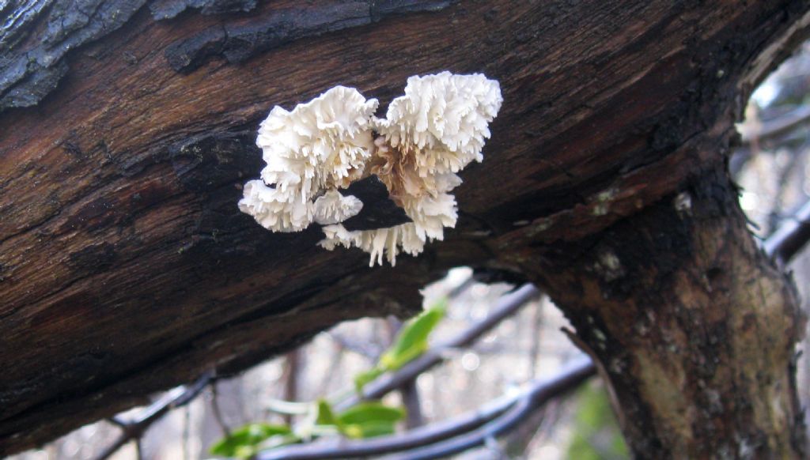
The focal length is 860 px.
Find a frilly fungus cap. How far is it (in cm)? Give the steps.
Pixel: (356, 154)
Opposite edges: (239, 205), (497, 112)
Size in pixels = sqrt((497 - 239)^2 + (205 - 112)^2) = 274 px
Physical size: about 6.3 cm
Depth = focal length * physical size / size in pixels = 860 * 6.3 / 274 = 19.8 cm
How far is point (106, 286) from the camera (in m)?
0.21
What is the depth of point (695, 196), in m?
0.23
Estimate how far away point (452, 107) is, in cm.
19.7
